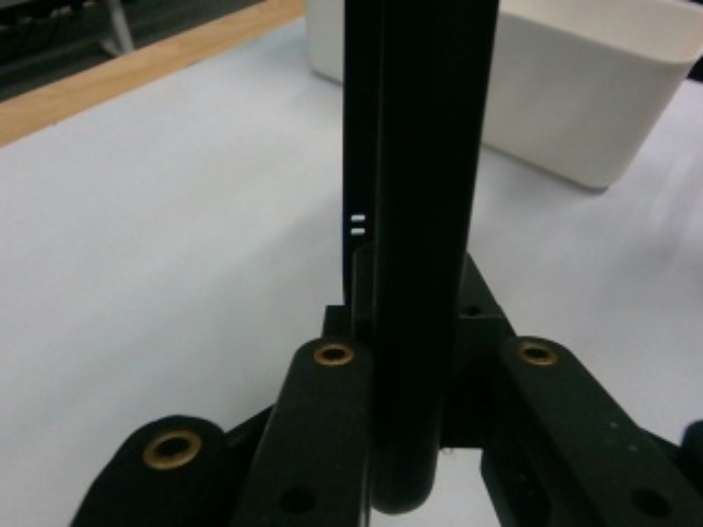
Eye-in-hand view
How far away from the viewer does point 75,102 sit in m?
0.407 m.
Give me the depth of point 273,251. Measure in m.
0.273 m.
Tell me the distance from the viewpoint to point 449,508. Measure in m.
0.185 m.
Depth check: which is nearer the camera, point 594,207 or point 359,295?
Point 359,295.
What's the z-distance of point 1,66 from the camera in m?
1.644 m.
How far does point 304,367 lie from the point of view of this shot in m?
0.073 m.
